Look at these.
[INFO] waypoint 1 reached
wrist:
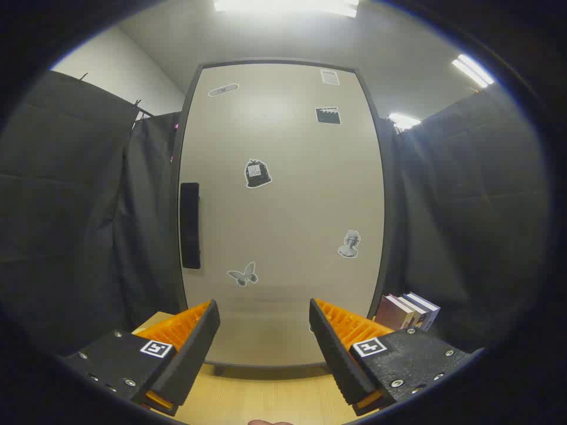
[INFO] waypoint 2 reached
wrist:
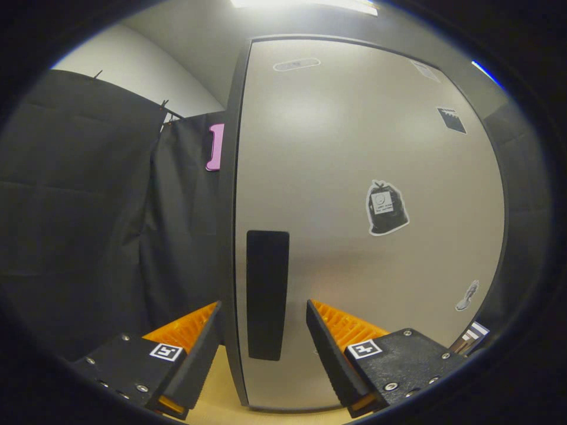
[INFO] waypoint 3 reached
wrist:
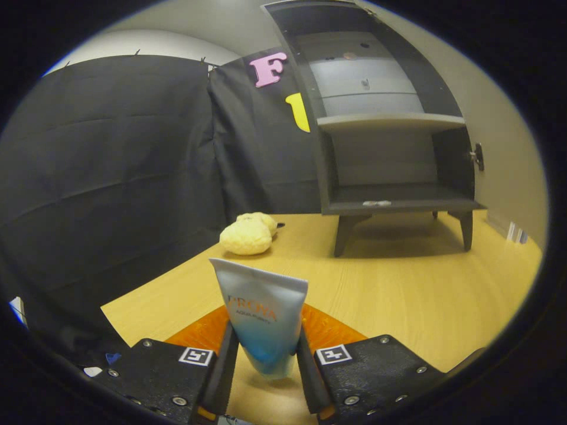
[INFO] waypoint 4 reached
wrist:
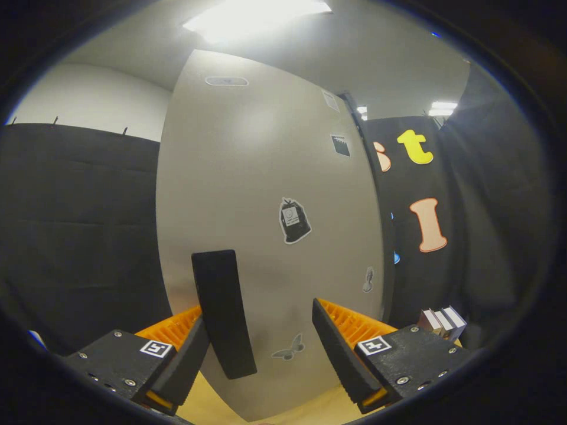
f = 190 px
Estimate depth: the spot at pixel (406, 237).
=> ~762 mm
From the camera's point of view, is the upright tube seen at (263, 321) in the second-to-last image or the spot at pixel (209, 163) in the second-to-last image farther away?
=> The spot at pixel (209, 163) in the second-to-last image
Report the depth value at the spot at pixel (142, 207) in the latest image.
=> ~871 mm
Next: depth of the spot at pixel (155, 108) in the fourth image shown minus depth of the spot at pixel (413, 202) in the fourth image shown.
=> ~618 mm
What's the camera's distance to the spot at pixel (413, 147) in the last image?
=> ~823 mm
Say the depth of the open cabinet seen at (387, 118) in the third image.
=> ~275 mm
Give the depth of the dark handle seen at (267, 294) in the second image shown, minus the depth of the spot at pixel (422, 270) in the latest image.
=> -546 mm
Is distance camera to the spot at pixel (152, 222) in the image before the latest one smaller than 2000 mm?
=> Yes
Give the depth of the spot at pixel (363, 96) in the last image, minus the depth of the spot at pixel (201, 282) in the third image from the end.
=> 1251 mm
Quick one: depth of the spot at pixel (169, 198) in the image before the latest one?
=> ~755 mm
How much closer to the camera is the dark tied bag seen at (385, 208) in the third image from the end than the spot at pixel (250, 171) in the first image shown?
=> 133 mm
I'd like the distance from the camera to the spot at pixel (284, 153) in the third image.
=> ~848 mm
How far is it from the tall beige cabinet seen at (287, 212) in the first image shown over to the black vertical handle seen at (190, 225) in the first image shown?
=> ~139 mm
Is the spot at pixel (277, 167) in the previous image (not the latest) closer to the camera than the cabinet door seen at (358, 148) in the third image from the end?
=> No
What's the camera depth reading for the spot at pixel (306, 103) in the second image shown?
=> ~142 mm
